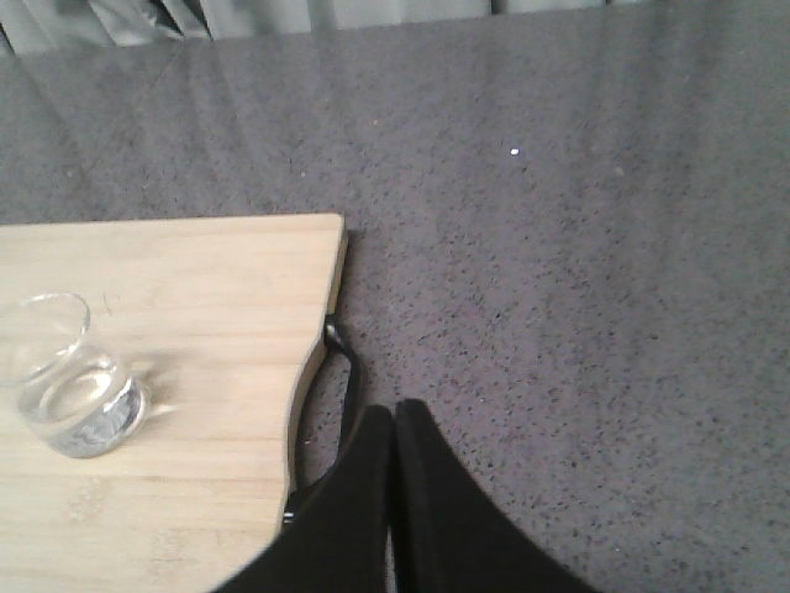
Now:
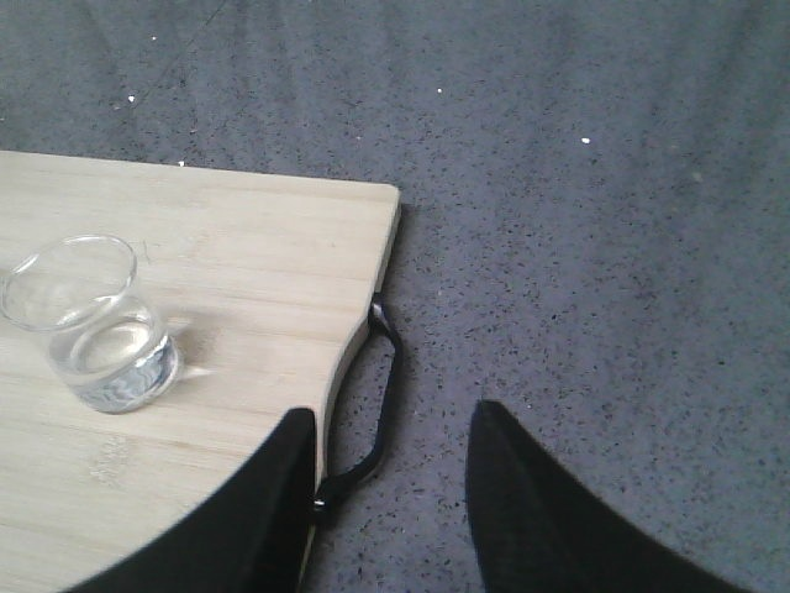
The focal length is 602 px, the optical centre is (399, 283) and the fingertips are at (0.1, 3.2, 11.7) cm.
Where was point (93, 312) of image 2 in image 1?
[53, 364]
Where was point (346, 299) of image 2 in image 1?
[300, 324]
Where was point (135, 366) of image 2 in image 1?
[102, 411]
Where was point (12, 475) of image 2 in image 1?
out of view
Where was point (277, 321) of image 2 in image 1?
[235, 352]
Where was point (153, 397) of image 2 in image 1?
[123, 437]
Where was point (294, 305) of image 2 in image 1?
[251, 336]
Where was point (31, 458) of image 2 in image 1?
[12, 509]
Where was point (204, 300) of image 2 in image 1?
[164, 342]
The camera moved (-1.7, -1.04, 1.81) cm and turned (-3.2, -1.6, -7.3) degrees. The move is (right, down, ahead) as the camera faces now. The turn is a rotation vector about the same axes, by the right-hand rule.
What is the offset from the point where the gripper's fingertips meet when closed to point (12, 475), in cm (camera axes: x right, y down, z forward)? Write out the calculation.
Match in image 1: out of view, so can't triangulate
Depth by eye ~ 23.6 cm
Right of the camera ~ -15.0 cm
Down from the camera ~ 7.4 cm
Offset = (right, down, depth) - fingertips = (-15.0, 7.4, 23.6) - (0.1, 3.2, 11.7) = (-15.1, 4.2, 11.9) cm
Between the fingers? no
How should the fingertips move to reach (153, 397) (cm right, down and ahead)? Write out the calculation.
Match in image 1: (123, 437)
Lens distortion: small
Corrected for the turn = (123, 437) rotated by (3.2, 1.6, 7.3) degrees = (131, 366)
Disparity in y = 366 - 397 = -31 px
Pixels from centre = 366 - 283 = 83 px
Depth = (focal length * move down - pixels from centre * move ahead) / disparity = (602 * (-1.04) - 83 * 1.81) / (-31) = (-626.08 - 150.23) / (-31) = -776.31 / (-31) = 25.0 cm
Right of the camera = (x - centre x) * depth / focal length = (153 - 399) * 25.0 / 602 = -10.2 cm
Down from the camera = (y - centre y) * depth / focal length = (397 - 283) * 25.0 / 602 = 4.7 cm
Offset = (right, down, depth) - fingertips = (-10.2, 4.7, 25.0) - (0.1, 3.2, 11.7) = (-10.3, 1.5, 13.3) cm
Between the fingers? no
